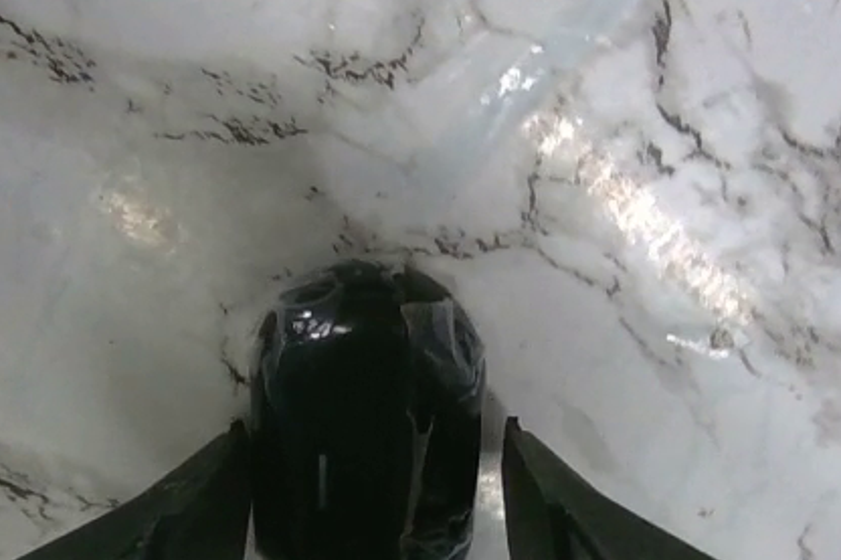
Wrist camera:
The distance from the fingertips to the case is 21 mm.
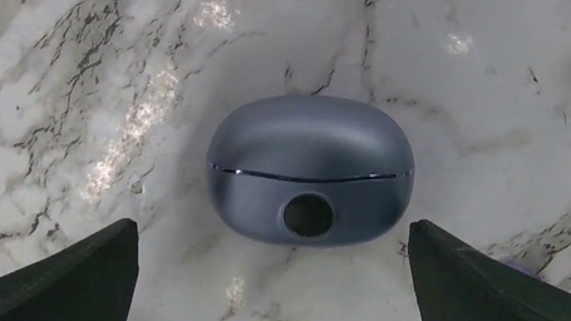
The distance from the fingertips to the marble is 99 mm.
